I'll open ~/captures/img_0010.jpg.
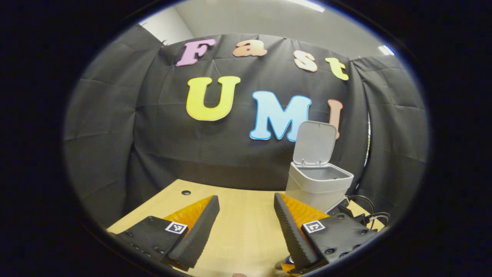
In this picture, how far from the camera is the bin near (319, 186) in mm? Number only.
292
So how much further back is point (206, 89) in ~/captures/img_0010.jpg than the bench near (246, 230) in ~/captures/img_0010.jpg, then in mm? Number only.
301
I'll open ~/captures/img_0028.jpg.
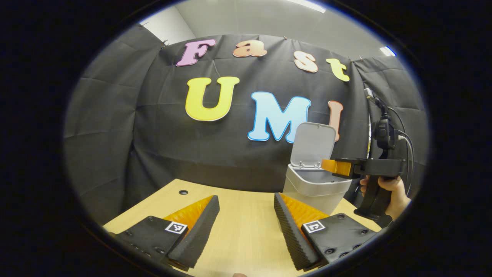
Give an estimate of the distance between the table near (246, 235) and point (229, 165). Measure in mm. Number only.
473
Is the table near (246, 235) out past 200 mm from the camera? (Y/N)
Y
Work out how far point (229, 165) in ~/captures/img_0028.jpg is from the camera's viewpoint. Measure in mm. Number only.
734
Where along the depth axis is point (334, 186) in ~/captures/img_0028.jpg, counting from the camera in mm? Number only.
276
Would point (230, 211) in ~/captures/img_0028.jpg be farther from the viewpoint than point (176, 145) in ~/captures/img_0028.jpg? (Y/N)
N
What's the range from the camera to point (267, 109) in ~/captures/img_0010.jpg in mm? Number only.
689
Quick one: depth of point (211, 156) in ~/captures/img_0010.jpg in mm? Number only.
731
